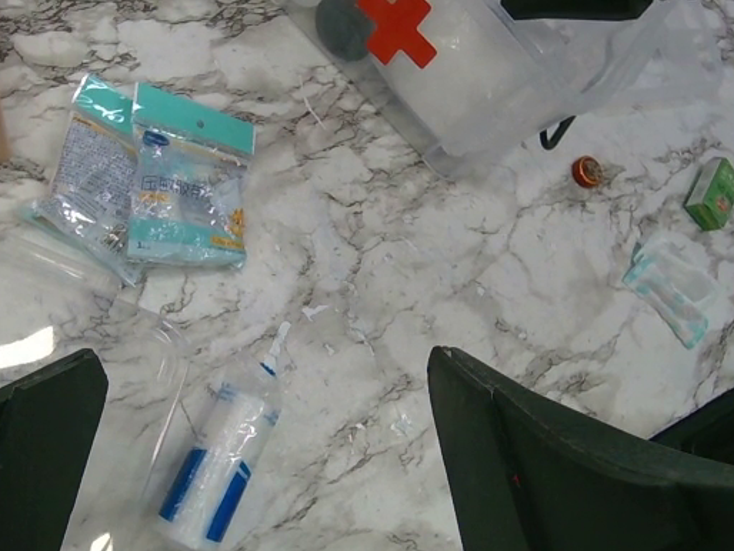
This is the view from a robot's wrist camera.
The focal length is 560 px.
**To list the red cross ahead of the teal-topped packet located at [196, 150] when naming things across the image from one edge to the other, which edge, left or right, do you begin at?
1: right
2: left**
1: right

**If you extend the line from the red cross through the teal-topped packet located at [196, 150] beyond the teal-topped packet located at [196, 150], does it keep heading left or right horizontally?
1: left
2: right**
1: left

